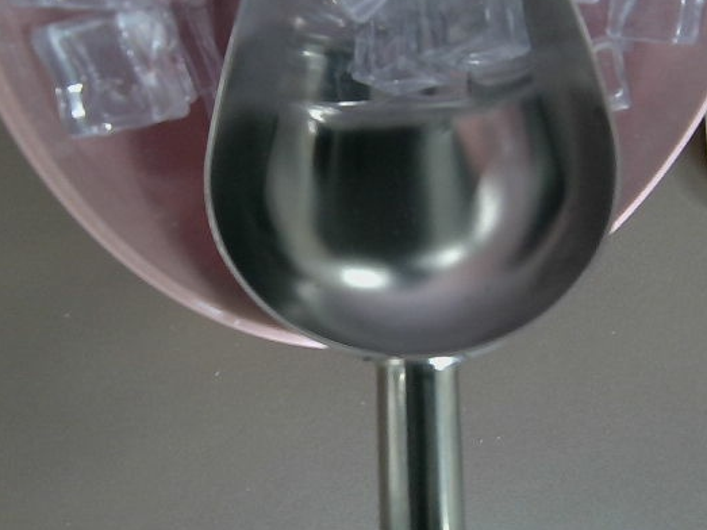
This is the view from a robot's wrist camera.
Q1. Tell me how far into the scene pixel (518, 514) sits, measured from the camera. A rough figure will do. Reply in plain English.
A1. Somewhere near 0.27 m.

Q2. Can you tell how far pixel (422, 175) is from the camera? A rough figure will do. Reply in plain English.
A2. The depth is 0.14 m.

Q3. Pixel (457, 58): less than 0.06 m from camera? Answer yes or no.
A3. no

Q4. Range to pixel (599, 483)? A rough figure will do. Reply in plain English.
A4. Depth: 0.28 m.

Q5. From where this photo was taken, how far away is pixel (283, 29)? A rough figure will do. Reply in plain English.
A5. 0.15 m from the camera.

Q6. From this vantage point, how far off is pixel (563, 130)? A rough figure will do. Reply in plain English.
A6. The camera is 0.14 m from pixel (563, 130).

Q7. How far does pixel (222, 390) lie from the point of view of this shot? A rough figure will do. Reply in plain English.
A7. It's about 0.24 m away.

